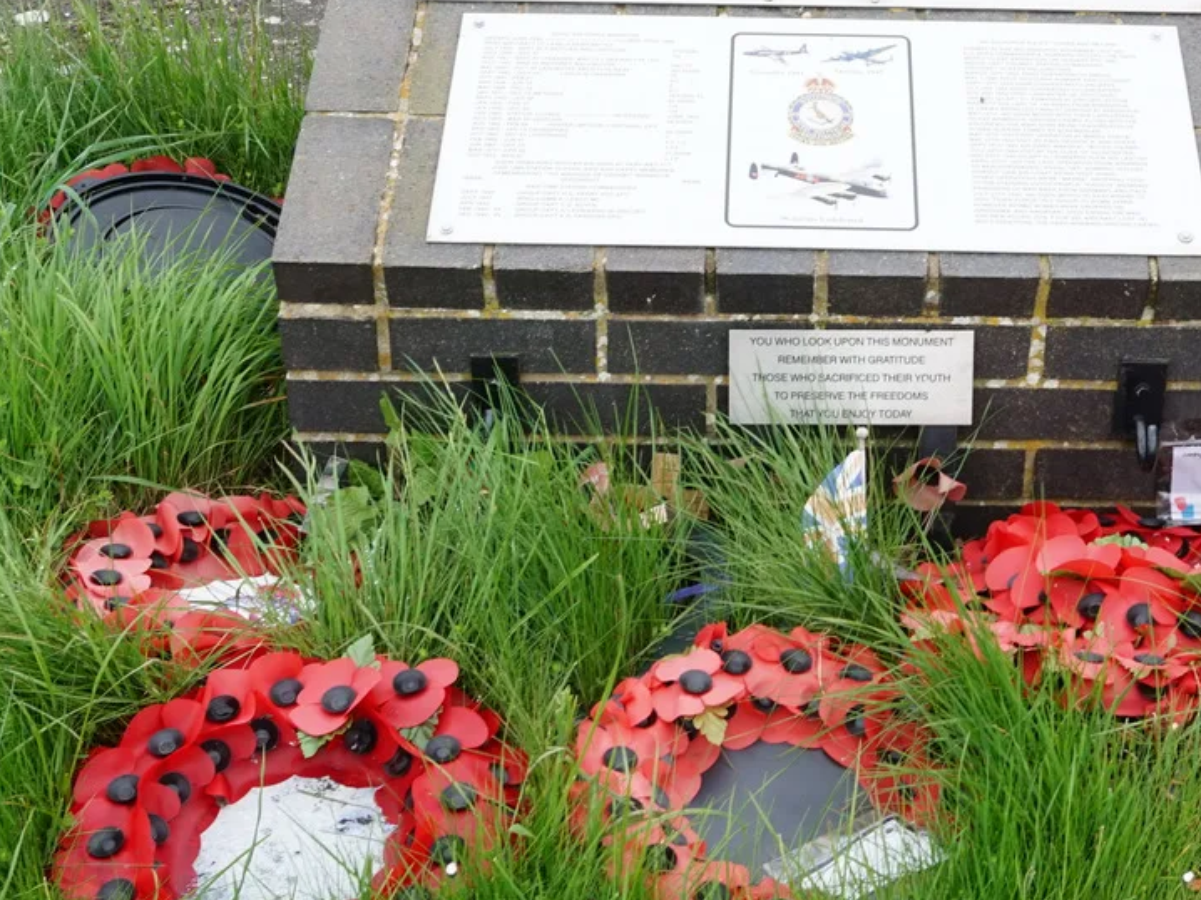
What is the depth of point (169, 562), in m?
3.127
